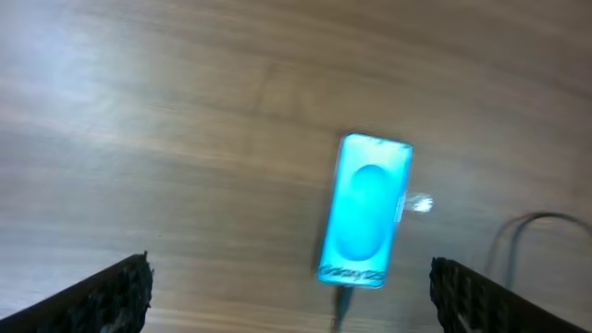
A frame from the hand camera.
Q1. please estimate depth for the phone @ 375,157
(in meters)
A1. About 0.284 m

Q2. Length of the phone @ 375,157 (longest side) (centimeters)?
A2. About 14.4 cm

